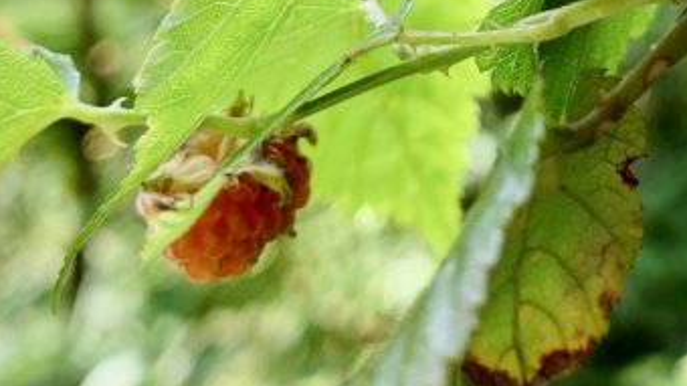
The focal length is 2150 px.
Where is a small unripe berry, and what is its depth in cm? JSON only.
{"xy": [233, 207], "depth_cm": 19.8}
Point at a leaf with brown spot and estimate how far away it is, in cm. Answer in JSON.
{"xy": [562, 265], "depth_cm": 17.1}
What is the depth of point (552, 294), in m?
0.171
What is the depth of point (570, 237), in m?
0.171
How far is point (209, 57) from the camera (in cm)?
17.9
